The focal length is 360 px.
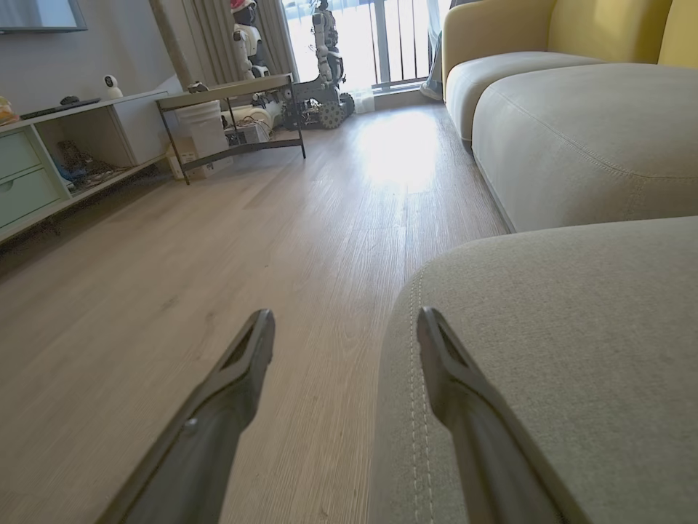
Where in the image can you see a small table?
[227,94]

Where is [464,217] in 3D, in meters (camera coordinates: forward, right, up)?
(1.134, 0.359, 0.140)

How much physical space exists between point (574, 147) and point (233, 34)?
10.116 feet

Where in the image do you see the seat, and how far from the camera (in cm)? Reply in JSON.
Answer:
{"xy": [606, 350], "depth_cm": 19.1}

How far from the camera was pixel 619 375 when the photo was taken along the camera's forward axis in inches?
6.94

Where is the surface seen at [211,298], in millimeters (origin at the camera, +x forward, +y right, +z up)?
(965, -370, -99)

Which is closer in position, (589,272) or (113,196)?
(589,272)

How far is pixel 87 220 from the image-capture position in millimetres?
1769

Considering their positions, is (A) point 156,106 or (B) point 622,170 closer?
(B) point 622,170

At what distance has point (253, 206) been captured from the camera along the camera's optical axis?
1542mm

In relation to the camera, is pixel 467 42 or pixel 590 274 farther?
pixel 467 42

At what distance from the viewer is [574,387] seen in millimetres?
179

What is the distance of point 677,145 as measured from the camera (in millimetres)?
448

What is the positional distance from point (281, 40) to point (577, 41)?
2.265 metres

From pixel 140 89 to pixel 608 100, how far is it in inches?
102.51

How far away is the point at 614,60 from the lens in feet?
4.361

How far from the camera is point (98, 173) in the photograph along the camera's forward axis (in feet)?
5.788

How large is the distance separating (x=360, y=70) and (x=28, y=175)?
8.834ft

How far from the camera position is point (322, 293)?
35.55 inches
